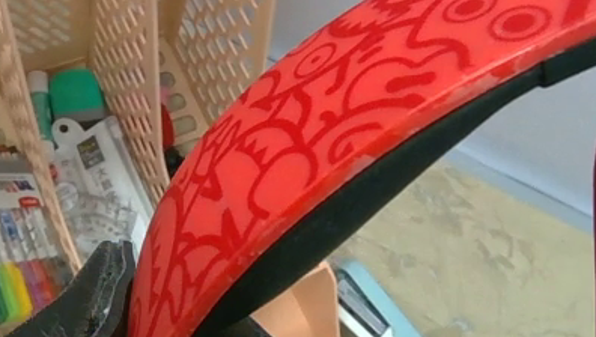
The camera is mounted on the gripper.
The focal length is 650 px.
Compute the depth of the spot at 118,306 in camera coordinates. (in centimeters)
~10.2 centimeters.
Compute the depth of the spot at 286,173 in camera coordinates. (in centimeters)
~7.8 centimeters.
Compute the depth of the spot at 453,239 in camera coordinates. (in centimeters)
~62.2 centimeters.
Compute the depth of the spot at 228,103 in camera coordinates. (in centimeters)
~52.4 centimeters.
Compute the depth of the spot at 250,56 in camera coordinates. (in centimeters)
~45.5 centimeters.
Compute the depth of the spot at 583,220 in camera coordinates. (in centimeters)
~67.3 centimeters.
